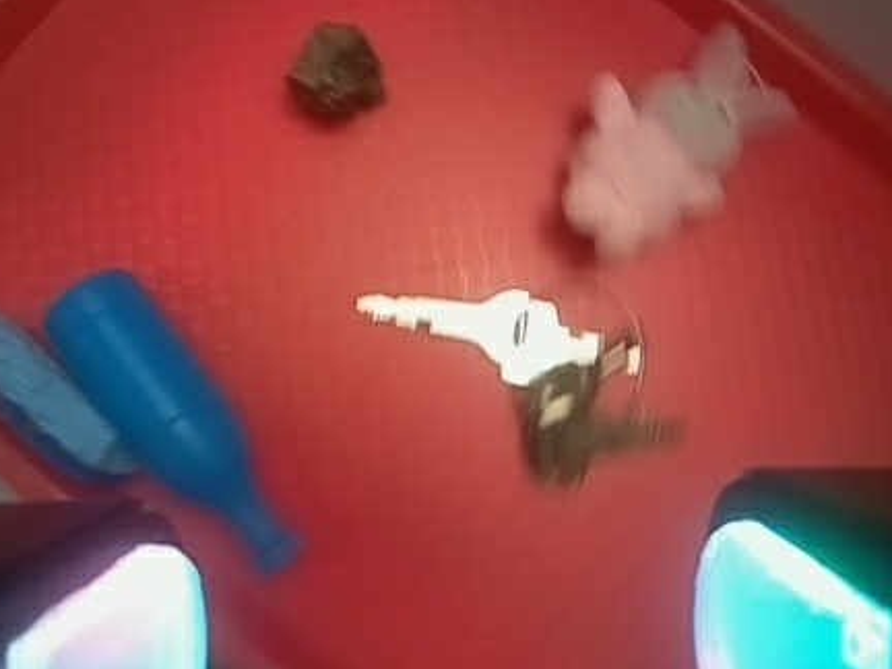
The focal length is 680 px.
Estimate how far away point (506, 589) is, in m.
0.237
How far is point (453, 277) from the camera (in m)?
0.251
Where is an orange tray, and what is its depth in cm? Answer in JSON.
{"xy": [864, 312], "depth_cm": 25.9}
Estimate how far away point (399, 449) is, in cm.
24.2
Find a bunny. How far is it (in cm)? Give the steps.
Pixel: (643, 172)
Opposite edges: (644, 92), (706, 215)
Size in pixels = sqrt((706 - 644)**2 + (215 - 92)**2) = 138 px
Actual size ~ 4.9 cm
Distance from the camera = focal length * actual size / size in pixels = 680 * 4.9 / 138 = 24.1 cm
